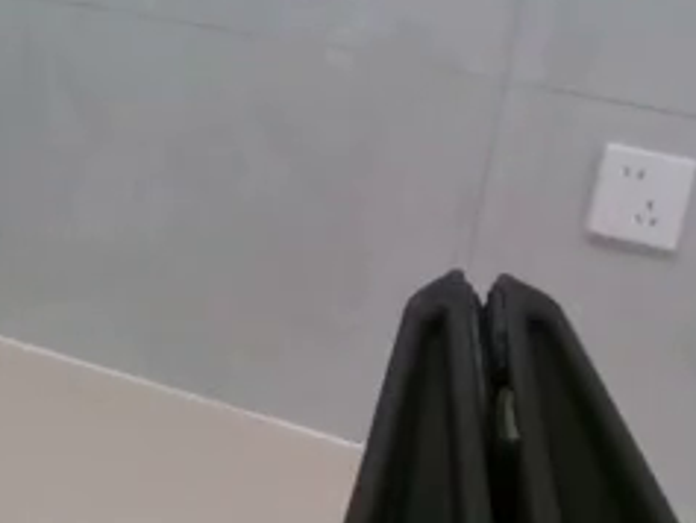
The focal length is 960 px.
1. How far does the camera sit from the spot at (63,242)? In centimeters, please.
114.3
2. Distance of the spot at (588,66) relative to the spot at (289,39)? In centimeters, please.
30.7
3. Report the depth value at the spot at (303,89). In centimeters, please.
100.5
4. How far away from the viewer does the spot at (289,39) sit? In centimeters, please.
100.4
